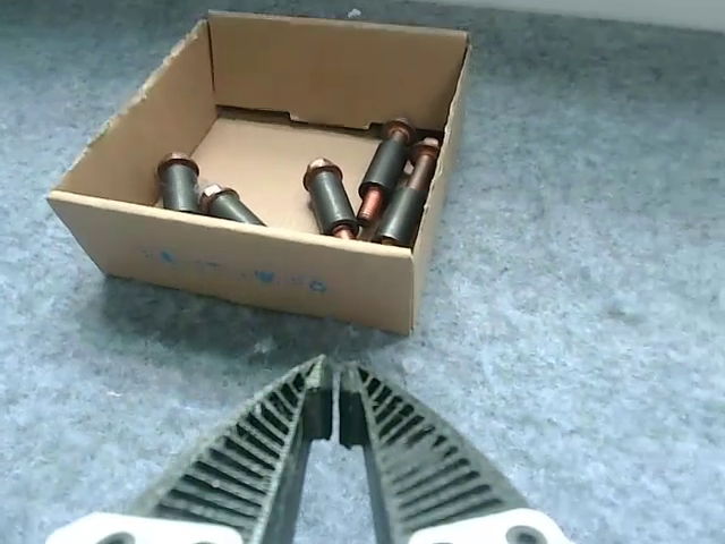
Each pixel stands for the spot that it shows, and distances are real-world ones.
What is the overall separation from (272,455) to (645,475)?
0.15m

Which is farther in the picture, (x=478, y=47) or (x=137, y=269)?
(x=478, y=47)

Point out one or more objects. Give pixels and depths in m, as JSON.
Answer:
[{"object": "dark sleeve", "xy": [334, 209], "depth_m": 0.241}, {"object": "copper-coloured bolt", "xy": [320, 172], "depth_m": 0.256}]

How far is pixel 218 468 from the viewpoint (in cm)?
8.6

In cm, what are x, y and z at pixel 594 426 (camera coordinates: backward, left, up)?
(-19.0, -8.1, -5.7)

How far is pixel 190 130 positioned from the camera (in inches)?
11.47

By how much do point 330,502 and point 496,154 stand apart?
20.1 cm

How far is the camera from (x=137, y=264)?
22.7cm

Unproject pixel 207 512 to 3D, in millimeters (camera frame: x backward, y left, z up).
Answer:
(-78, 26, -37)

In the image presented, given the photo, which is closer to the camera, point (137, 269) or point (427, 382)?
point (427, 382)

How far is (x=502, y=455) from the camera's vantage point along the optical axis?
18.4 cm

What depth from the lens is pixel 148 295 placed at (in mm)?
235

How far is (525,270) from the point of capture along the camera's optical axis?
236 millimetres

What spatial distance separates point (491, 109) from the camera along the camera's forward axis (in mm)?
313

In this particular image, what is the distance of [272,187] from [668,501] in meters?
0.22

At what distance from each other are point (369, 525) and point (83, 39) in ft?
1.32

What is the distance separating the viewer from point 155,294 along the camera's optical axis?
0.772 feet

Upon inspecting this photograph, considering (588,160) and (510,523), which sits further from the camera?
(588,160)
